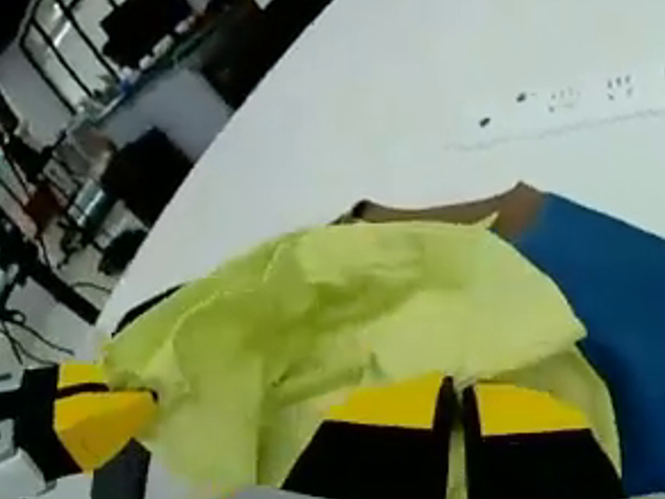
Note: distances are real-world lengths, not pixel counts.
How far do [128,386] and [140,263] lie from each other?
43.2 cm

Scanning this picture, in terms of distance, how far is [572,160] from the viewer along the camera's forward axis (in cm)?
25.8

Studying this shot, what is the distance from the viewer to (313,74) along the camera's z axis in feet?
2.136

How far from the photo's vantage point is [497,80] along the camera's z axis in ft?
1.177

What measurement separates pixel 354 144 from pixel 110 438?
0.337 m

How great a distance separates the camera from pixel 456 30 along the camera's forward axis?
467 mm

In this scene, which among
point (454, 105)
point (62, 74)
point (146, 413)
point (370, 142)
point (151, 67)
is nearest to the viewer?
point (146, 413)

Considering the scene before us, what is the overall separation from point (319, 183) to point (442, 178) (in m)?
0.137

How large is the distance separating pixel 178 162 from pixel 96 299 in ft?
3.993

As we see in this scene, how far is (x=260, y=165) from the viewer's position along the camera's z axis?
21.35 inches

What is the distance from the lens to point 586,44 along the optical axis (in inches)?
12.33

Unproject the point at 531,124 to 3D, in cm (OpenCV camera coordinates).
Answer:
(13.6, -8.5, 30.1)

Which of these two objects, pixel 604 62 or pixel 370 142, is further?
pixel 370 142

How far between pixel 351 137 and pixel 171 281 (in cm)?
24.6

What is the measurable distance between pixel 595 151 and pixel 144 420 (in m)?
0.279

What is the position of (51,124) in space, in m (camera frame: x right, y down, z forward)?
(-3.527, -1.277, 5.028)

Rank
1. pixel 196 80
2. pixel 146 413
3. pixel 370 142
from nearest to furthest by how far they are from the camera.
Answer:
1. pixel 146 413
2. pixel 370 142
3. pixel 196 80

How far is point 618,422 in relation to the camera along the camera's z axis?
15.9 cm

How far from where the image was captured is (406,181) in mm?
352

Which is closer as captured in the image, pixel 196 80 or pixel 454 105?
pixel 454 105

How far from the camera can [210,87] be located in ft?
6.401

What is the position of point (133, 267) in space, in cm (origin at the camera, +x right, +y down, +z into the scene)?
(-26.8, 3.4, 60.6)

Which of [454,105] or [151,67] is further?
[151,67]
